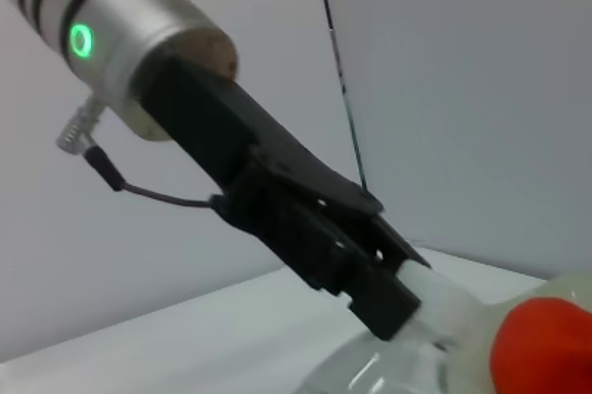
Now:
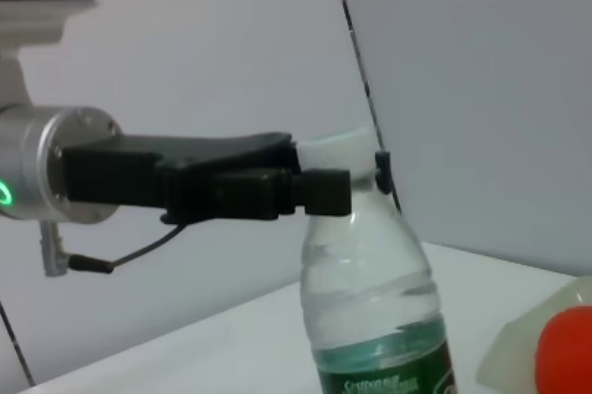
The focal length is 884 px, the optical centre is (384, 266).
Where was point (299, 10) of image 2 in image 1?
[281, 7]
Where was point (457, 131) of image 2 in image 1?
[431, 132]
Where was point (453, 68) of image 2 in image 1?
[429, 71]
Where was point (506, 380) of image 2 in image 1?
[468, 366]
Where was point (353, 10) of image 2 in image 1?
[334, 11]
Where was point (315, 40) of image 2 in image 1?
[295, 37]
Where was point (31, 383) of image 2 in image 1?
out of view
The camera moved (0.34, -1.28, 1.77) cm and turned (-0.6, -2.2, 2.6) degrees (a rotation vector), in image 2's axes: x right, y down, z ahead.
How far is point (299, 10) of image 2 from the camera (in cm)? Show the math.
In image 1: (281, 7)
Lens distortion: small
With the camera's turn undone = (281, 7) rotated by (0.6, 2.2, -2.6) degrees = (303, 2)
Disparity in y = 2 - 10 = -8 px, too small to triangulate
Estimated depth: about 87.8 cm
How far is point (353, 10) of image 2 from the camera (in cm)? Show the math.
In image 1: (334, 11)
Lens distortion: small
With the camera's turn undone = (334, 11) rotated by (0.6, 2.2, -2.6) degrees = (356, 3)
Disparity in y = 3 - 10 = -7 px, too small to triangulate
Estimated depth: about 89.2 cm
